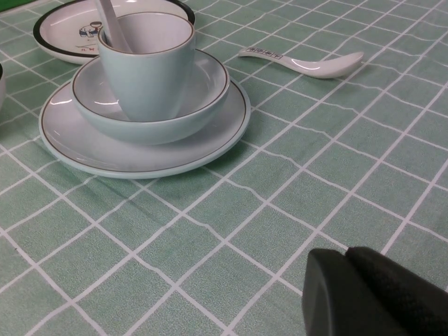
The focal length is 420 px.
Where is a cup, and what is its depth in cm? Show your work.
Location: (147, 73)
Edges: (103, 66), (192, 66)
Span in the image = 192 − 103 = 89 px
Physical span ≈ 6.8 cm
Depth = focal length × physical span / span in the image = 420 × 6.8 / 89 = 32.1 cm
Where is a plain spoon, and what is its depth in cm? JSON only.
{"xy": [338, 66], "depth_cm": 40.9}
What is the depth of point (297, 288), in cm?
25.0
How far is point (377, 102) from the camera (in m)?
0.392
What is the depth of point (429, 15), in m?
0.536
